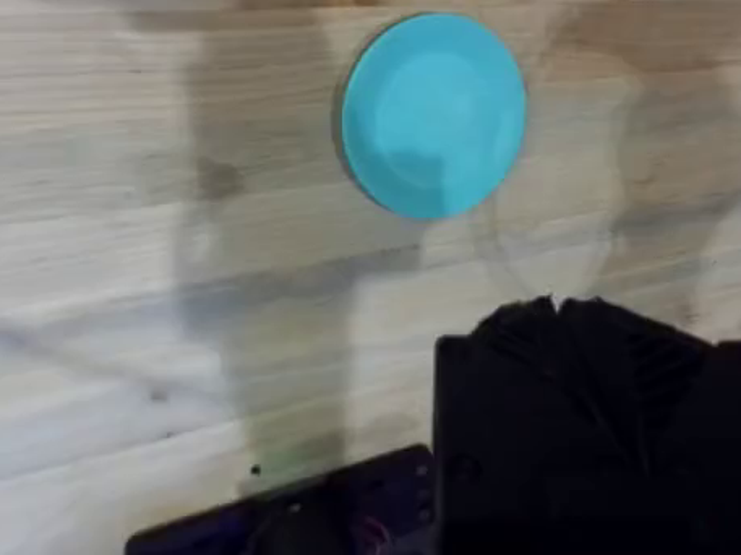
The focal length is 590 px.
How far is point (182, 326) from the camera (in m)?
0.330
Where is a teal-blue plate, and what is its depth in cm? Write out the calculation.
Position in the image: (430, 114)
Edge pixels: (359, 187), (504, 43)
Size in the image = √((504 - 359)² + (187 - 43)²) = 204 px
Real size ≈ 11.8 cm
Depth = focal length × real size / size in the image = 590 × 11.8 / 204 = 34.1 cm
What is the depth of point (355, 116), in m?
0.325
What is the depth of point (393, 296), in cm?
37.6
